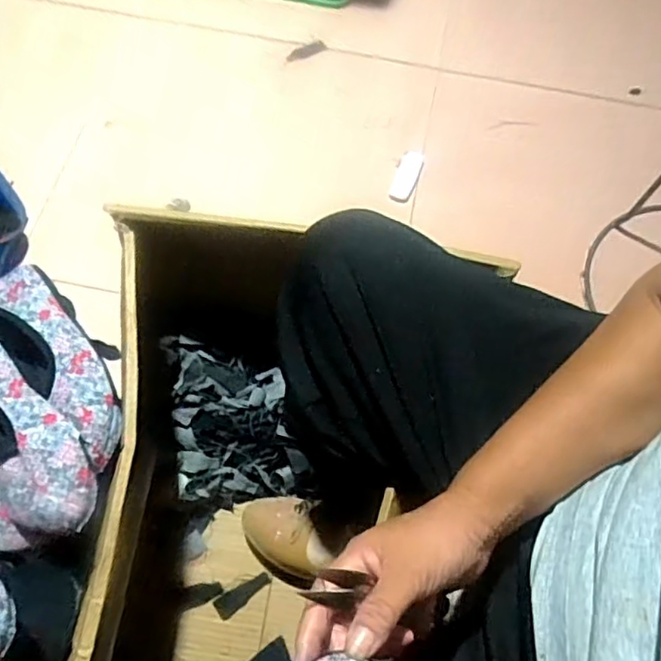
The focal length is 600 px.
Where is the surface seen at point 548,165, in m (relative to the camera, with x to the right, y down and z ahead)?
(0.422, -0.317, 1.175)

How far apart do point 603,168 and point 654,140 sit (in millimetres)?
111

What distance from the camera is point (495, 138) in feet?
3.616

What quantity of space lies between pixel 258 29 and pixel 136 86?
1.012 feet

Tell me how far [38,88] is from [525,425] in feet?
4.307

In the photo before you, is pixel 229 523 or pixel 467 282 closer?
pixel 467 282

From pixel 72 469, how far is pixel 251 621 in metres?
0.341

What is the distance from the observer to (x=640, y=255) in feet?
3.410

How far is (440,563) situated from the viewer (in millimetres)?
364

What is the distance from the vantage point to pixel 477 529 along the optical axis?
1.240 feet

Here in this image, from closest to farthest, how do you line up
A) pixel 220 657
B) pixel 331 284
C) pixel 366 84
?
pixel 331 284, pixel 220 657, pixel 366 84

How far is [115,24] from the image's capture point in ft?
4.242

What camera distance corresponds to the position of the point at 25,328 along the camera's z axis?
621mm

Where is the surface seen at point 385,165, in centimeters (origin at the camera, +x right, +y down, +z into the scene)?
(11.2, -33.2, 122.7)

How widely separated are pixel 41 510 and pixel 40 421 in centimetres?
8.5

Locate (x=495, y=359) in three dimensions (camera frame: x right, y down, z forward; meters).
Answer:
(0.134, 0.024, 0.487)

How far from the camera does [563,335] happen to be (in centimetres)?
49.5

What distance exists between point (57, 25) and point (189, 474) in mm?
1055

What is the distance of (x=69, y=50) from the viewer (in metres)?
1.301

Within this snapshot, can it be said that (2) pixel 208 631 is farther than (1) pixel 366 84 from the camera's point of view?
No

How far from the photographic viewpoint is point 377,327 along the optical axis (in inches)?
19.71

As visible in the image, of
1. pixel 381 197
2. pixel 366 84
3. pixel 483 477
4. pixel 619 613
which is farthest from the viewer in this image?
pixel 381 197

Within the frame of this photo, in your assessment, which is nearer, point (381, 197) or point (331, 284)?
point (331, 284)
